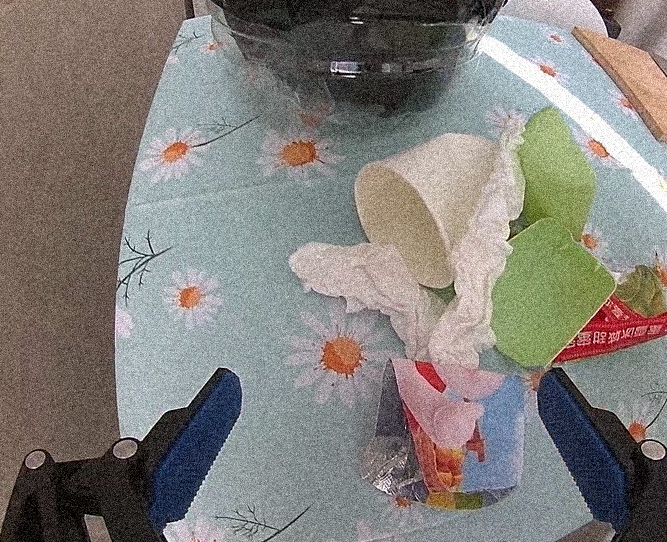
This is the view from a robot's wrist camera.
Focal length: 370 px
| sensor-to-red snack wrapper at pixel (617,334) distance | 7.5 in |
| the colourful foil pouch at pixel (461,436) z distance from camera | 6.4 in |
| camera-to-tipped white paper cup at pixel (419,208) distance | 7.4 in |
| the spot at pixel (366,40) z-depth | 7.1 in |
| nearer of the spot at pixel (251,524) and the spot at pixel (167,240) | the spot at pixel (251,524) |
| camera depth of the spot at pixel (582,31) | 15.7 in |
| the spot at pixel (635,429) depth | 7.3 in |
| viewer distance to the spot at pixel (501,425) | 6.7 in |
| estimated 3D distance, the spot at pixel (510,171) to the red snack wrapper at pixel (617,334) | 5.3 in |
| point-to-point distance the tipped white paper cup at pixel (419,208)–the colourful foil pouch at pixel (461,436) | 4.7 in |
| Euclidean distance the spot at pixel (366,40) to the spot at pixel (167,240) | 7.2 in |
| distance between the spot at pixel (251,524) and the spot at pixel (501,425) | 5.9 in |
